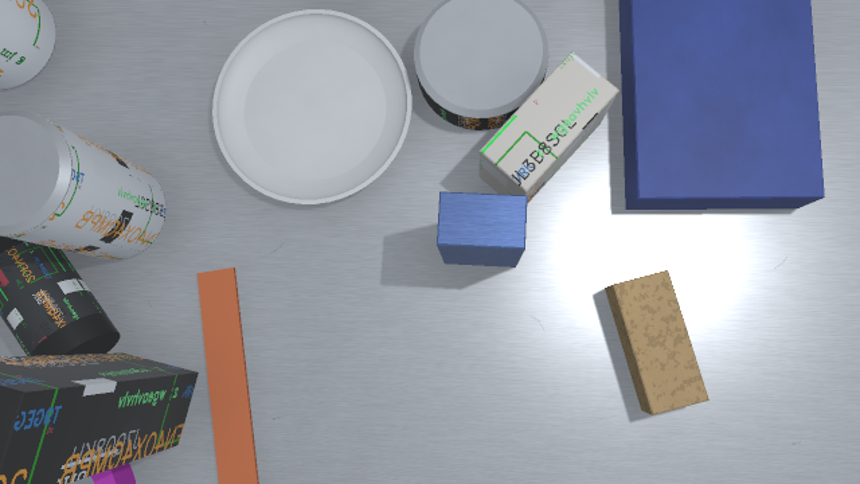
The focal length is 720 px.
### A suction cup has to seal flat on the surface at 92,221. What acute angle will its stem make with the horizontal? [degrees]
approximately 0 degrees

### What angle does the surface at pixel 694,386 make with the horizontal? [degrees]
approximately 0 degrees

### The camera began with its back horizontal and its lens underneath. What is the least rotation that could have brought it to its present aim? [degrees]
approximately 9 degrees

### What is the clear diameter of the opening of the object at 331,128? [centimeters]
approximately 13 cm

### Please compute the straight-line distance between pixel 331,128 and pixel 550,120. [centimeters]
approximately 15 cm

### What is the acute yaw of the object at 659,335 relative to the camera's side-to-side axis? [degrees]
approximately 75 degrees

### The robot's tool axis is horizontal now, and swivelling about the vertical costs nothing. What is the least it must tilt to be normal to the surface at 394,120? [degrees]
approximately 66 degrees

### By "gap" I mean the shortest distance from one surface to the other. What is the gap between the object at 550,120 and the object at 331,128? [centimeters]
approximately 5 cm

